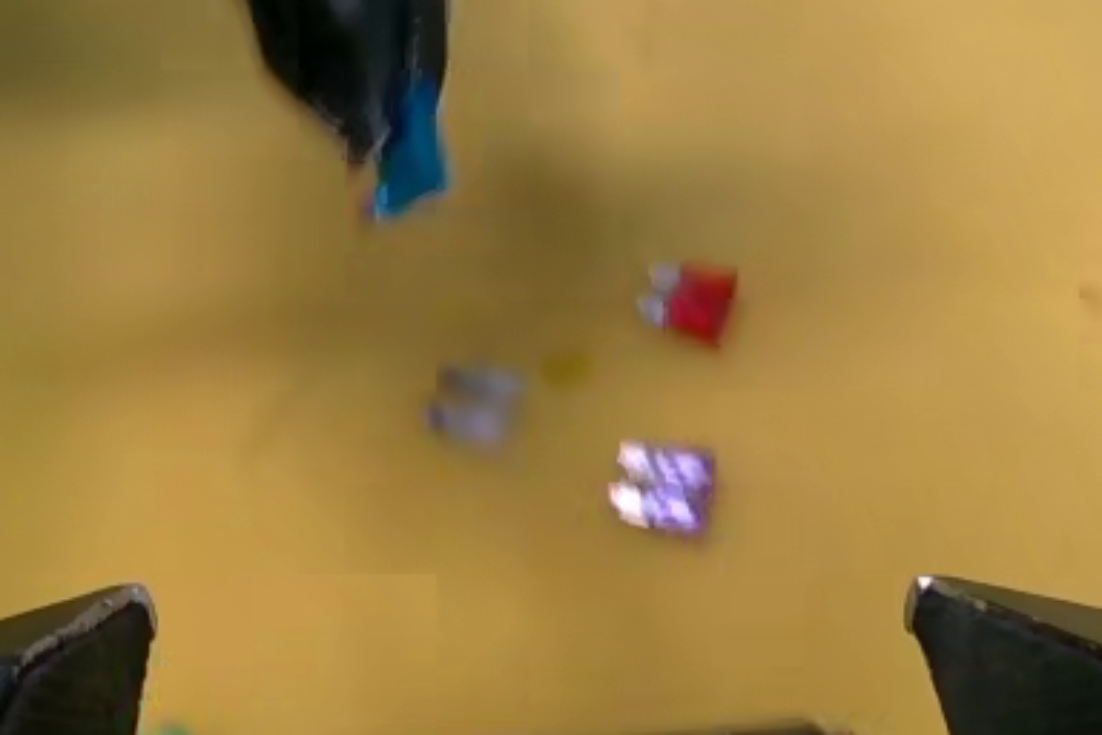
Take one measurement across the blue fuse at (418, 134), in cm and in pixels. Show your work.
True size ≈ 2.0 cm
Endpoints: (407, 210), (427, 82)
Apparent size = sqrt((427 - 407)^2 + (210 - 82)^2) = 130 px
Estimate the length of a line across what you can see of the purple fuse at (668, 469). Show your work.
True size ≈ 1.9 cm
Endpoints: (619, 464), (713, 475)
Apparent size = sqrt((713 - 619)^2 + (475 - 464)^2) = 95 px
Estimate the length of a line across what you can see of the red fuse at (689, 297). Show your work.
True size ≈ 1.8 cm
Endpoints: (652, 285), (731, 311)
Apparent size = sqrt((731 - 652)^2 + (311 - 285)^2) = 83 px
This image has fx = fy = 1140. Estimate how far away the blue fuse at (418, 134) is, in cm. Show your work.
Distance = focal length * true size / apparent size = 1140 * 2.0 / 130 = 17.5 cm
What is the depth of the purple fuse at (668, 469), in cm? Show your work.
Distance = focal length * true size / apparent size = 1140 * 1.9 / 95 = 22.8 cm
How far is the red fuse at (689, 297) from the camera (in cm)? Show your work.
Distance = focal length * true size / apparent size = 1140 * 1.8 / 83 = 24.7 cm
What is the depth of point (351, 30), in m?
0.17
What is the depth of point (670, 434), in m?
0.23
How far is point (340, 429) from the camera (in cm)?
23.0
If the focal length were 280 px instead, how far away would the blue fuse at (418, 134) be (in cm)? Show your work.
Distance = focal length * true size / apparent size = 280 * 2.0 / 130 = 4.3 cm
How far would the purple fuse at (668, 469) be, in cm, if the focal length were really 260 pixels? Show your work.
Distance = focal length * true size / apparent size = 260 * 1.9 / 95 = 5.2 cm
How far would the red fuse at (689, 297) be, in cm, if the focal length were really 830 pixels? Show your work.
Distance = focal length * true size / apparent size = 830 * 1.8 / 83 = 18.0 cm
